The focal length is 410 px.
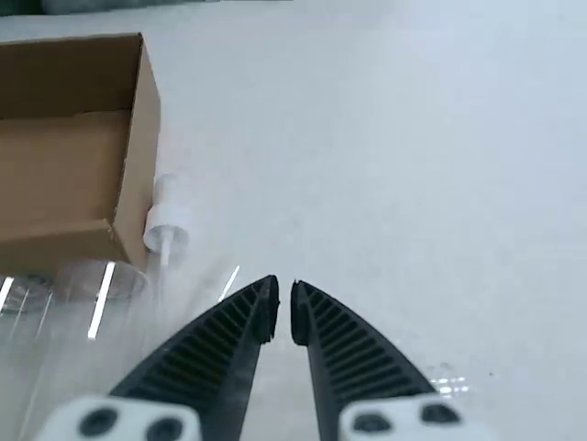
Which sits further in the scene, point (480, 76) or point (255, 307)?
point (480, 76)

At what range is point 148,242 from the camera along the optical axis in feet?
0.835

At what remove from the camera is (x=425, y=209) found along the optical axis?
29.3cm

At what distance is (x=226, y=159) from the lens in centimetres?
30.5

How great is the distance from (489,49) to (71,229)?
412 mm

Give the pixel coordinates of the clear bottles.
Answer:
(56, 304)

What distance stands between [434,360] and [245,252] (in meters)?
0.127

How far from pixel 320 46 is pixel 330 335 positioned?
357 millimetres

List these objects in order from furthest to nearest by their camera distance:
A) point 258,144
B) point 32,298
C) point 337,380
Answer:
point 258,144 → point 32,298 → point 337,380

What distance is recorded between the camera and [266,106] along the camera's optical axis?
0.346m

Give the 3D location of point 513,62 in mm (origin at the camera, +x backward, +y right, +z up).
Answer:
(-409, 209, 156)

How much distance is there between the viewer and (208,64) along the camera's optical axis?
0.373 m

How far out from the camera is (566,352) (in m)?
0.241

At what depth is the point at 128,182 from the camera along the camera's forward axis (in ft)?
0.769

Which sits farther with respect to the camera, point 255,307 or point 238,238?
point 238,238

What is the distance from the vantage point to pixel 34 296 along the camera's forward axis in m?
0.232

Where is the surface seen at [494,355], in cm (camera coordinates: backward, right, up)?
(-23.7, 11.1, -7.7)

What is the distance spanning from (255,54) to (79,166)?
0.187 meters
